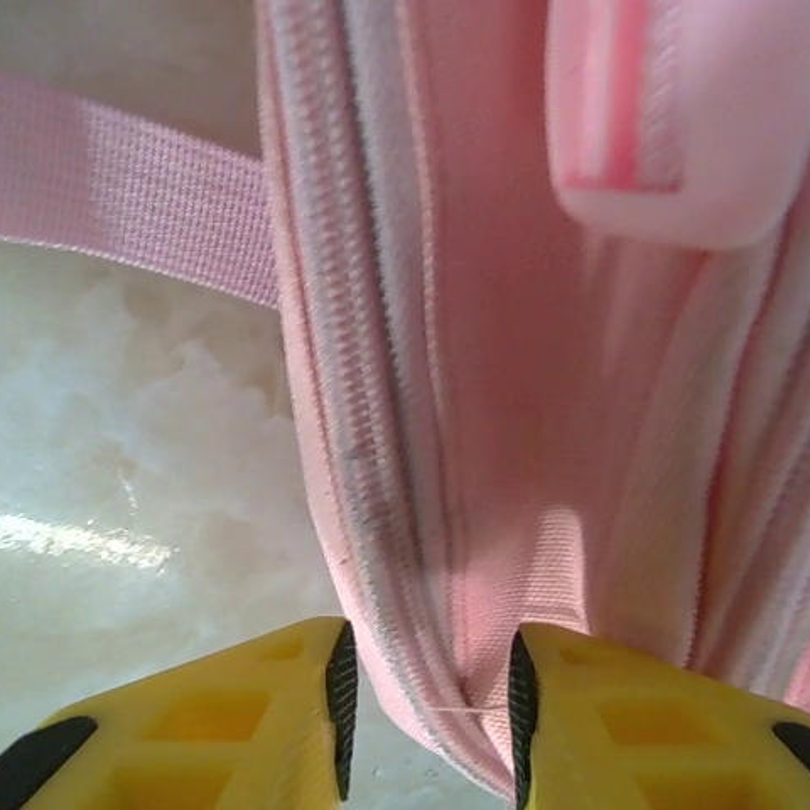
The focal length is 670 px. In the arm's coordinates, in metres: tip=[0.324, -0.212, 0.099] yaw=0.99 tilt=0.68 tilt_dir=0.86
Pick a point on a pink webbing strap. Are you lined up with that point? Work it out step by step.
Pink webbing strap: pixel (12, 159)
Where the gripper would land if lowered straight down: (433, 652)
Gap right in the image ≈ -0.023 m
Gap up in the image ≈ 0.057 m
Image right, in the arm's axes = (cos(yaw), sin(yaw)) = (cos(0.99), sin(0.99)) = (0.549, 0.836)
Image up, in the arm's axes = (-sin(yaw), cos(yaw)) = (-0.836, 0.549)
Move = gap right × image right + gap up × image up = -0.023 × (0.549, 0.836) + 0.057 × (-0.836, 0.549) = (-0.060, 0.012) m
Goal = tip + move = (0.324, -0.212) + (-0.060, 0.012) = (0.264, -0.200) m
Distance to move = √((-0.060)² + 0.012²) = 0.061 m
Lined up (within 0.02 m)? 0.061 ≥ 0.02, so no
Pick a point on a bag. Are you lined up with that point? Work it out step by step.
Bag: pixel (699, 456)
Where the gripper would land if lowered straight down: (433, 652)
Gap right in the image ≈ 0.023 m
Gap up in the image ≈ 0.034 m
Image right, in the arm's axes = (cos(yaw), sin(yaw)) = (cos(0.99), sin(0.99)) = (0.549, 0.836)
Image up, in the arm's axes = (-sin(yaw), cos(yaw)) = (-0.836, 0.549)
Move = gap right × image right + gap up × image up = 0.023 × (0.549, 0.836) + 0.034 × (-0.836, 0.549) = (-0.016, 0.038) m
Goal = tip + move = (0.324, -0.212) + (-0.016, 0.038) = (0.308, -0.174) m
Distance to move = √((-0.016)² + 0.038²) = 0.041 m
Lined up (within 0.02 m)? 0.041 ≥ 0.02, so no
